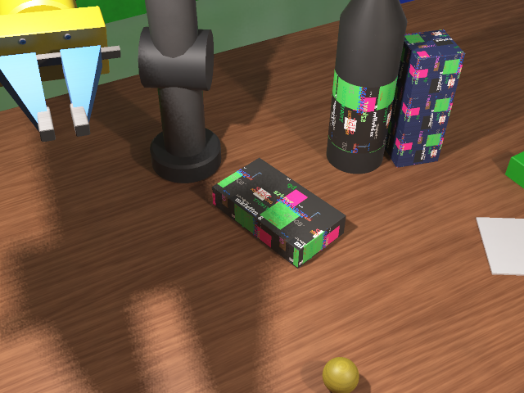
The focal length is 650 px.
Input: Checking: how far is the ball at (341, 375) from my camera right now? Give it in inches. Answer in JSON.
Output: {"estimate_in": 27.1}
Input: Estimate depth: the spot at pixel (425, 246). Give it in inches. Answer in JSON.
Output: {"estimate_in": 34.5}
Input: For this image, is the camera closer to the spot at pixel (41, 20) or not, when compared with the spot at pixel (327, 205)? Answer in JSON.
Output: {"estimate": true}
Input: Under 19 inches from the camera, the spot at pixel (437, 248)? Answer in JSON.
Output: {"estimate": false}
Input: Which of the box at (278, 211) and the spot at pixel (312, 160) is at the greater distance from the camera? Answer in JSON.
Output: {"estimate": "spot at pixel (312, 160)"}
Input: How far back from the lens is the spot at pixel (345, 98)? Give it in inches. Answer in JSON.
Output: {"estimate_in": 35.5}
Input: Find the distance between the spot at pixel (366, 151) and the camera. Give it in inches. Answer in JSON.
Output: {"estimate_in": 37.6}
